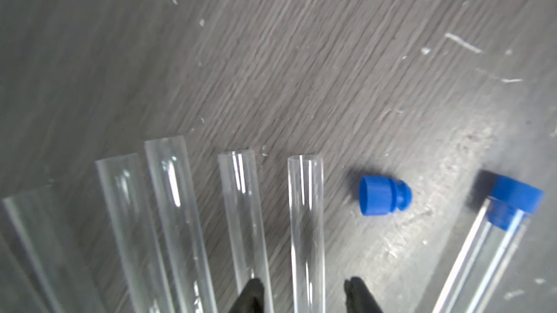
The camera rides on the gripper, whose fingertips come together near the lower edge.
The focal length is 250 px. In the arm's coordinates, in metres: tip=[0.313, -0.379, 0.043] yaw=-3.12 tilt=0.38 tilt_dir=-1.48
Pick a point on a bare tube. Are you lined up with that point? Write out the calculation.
Bare tube: pixel (305, 231)
Spot straight below the gripper: (298, 260)
Gap right in the image ≈ 0.004 m
Gap up in the image ≈ 0.014 m
Image right, in the arm's axes = (cos(yaw), sin(yaw)) = (cos(-3.12), sin(-3.12)) = (-1.000, -0.022)
Image up, in the arm's axes = (-sin(yaw), cos(yaw)) = (0.022, -1.000)
Move = gap right * image right + gap up * image up = 0.004 * (-1.000, -0.022) + 0.014 * (0.022, -1.000) = (-0.004, -0.014) m
Target = tip + move = (0.313, -0.379) + (-0.004, -0.014) = (0.309, -0.393) m
Length of the move = sqrt((-0.004)^2 + (-0.014)^2) = 0.015 m
Lined up (within 0.02 m)? 0.015 < 0.02, so yes
